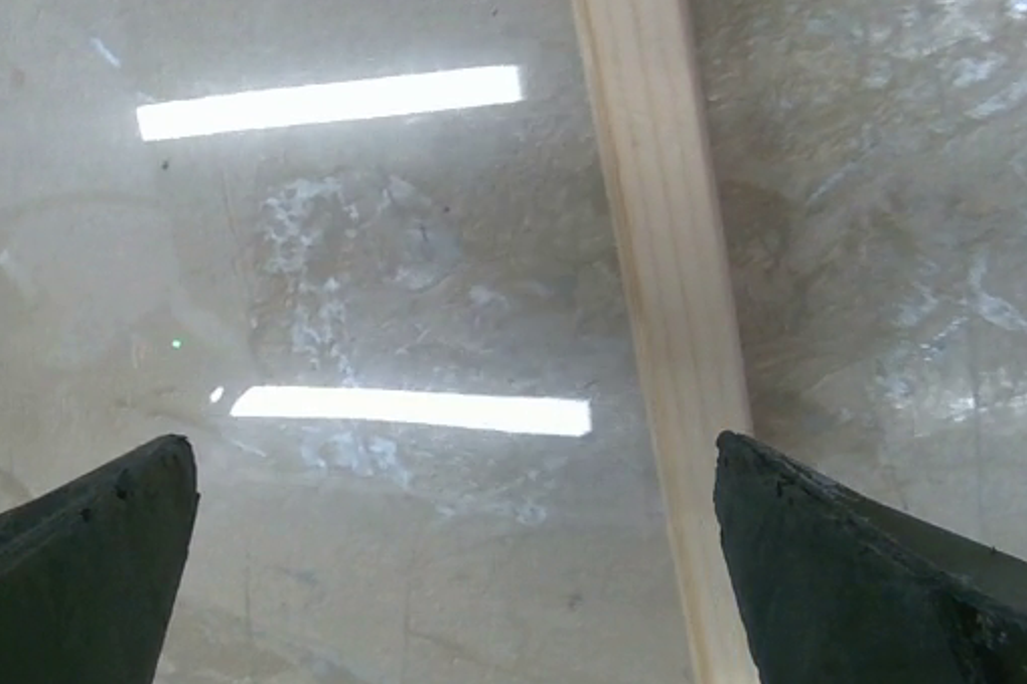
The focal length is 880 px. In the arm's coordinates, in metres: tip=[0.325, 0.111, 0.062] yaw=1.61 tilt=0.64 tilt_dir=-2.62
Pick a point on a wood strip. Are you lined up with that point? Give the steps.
Wood strip: pixel (681, 385)
Spot straight below the gripper: (523, 374)
Error right in the picture ≈ 0.033 m
Error up in the picture ≈ 0.001 m
Picture right, in the arm's axes = (cos(yaw), sin(yaw)) = (cos(1.61), sin(1.61)) = (-0.039, 0.999)
Picture up, in the arm's axes = (-sin(yaw), cos(yaw)) = (-0.999, -0.039)
Move = error right * picture right + error up * picture up = 0.033 * (-0.039, 0.999) + 0.001 * (-0.999, -0.039) = (-0.002, 0.033) m
New position = tip + move = (0.325, 0.111) + (-0.002, 0.033) = (0.323, 0.144) m
Distance to move = sqrt((-0.002)^2 + 0.033^2) = 0.033 m
Lined up (within 0.02 m)? 0.033 >= 0.02, so no
